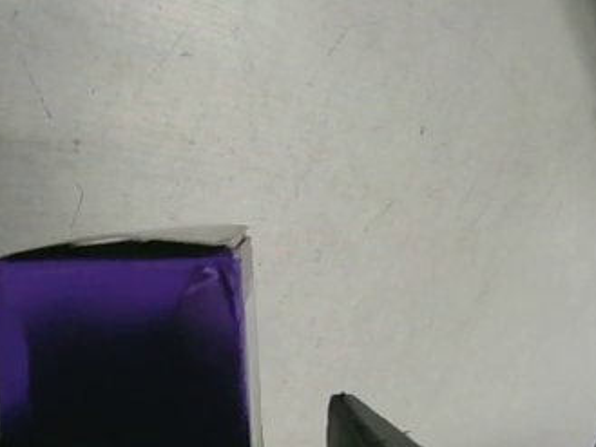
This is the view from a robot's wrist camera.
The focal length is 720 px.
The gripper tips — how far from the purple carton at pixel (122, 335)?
Something like 4.9 cm.
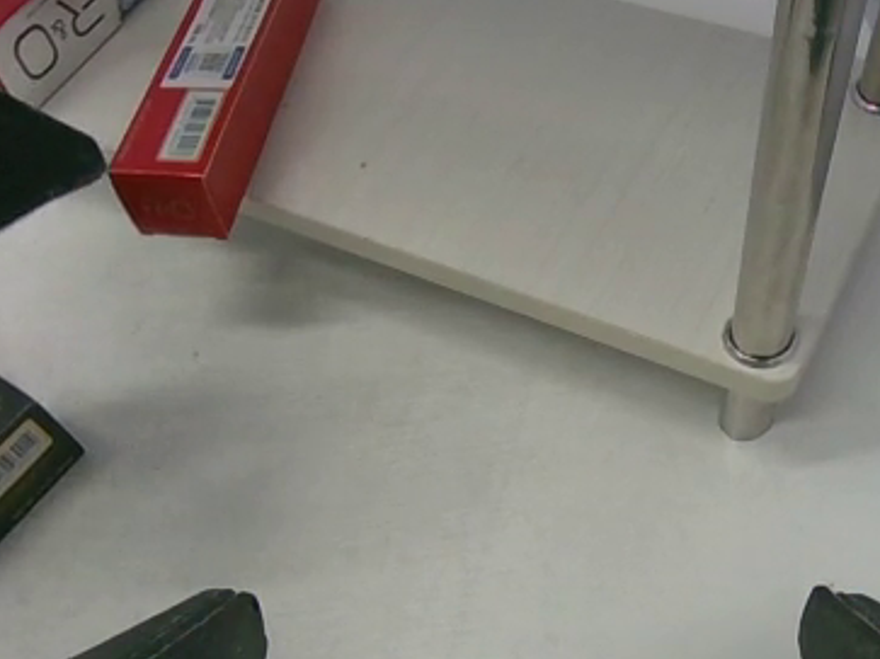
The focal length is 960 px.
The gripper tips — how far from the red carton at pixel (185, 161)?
Something like 34.4 cm.
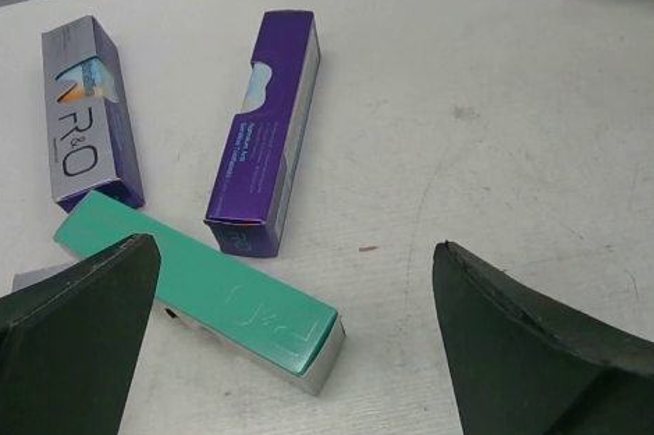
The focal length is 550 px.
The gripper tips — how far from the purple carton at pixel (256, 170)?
Something like 19.8 cm.
